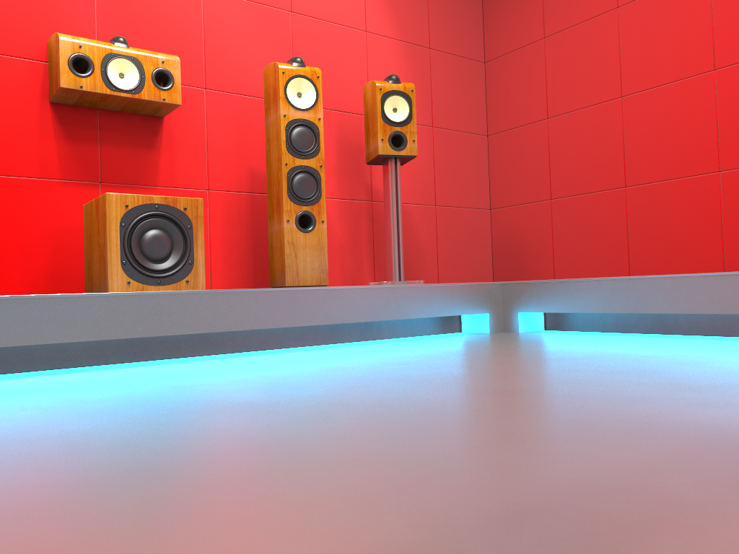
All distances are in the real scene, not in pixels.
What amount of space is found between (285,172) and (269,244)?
0.37 metres

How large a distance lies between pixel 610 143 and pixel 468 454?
10.3ft

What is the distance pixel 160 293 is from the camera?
2.18m

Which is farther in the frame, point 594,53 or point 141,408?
point 594,53

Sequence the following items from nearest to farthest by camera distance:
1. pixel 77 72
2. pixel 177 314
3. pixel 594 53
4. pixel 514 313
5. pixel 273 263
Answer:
pixel 177 314, pixel 77 72, pixel 273 263, pixel 514 313, pixel 594 53

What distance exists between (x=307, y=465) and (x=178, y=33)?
109 inches

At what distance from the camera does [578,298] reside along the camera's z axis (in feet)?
9.32

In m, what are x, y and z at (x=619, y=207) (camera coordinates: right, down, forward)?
(1.39, -0.39, 3.55)

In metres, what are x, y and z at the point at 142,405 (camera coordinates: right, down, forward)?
(-0.49, 0.28, 1.38)

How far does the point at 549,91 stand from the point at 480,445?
3.43m

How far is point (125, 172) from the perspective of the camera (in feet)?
9.53

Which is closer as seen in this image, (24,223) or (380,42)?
(24,223)

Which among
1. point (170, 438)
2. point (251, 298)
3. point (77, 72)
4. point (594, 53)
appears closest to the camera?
point (170, 438)

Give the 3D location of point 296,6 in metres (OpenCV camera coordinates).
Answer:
(-0.40, -1.47, 3.48)

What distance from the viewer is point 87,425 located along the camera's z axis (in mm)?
1175

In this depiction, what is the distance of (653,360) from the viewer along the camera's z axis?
6.07 ft

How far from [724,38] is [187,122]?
2621mm

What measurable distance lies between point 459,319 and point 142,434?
2.37m

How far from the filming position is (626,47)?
3.51m

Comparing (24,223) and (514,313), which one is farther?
(514,313)

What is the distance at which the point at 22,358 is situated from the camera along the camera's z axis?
211cm

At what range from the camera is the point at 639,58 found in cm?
344

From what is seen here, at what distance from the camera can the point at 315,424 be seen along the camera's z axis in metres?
1.11
